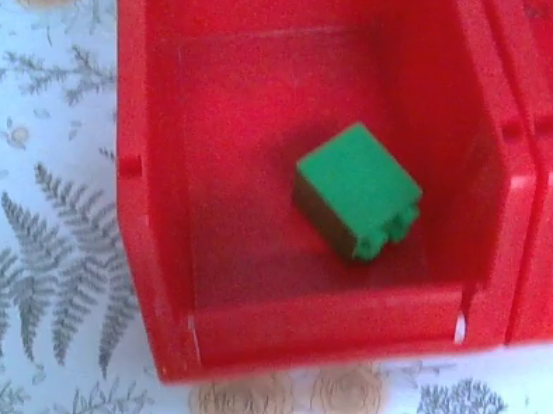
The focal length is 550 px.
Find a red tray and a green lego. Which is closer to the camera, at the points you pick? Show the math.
Red tray: at (261, 45), depth ≈ 26.3 cm
Green lego: at (354, 192), depth ≈ 20.4 cm
Comparison: 20.4 < 26.3
Closer to the camera: green lego
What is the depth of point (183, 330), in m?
0.175
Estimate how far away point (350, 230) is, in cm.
20.1
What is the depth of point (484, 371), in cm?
21.7
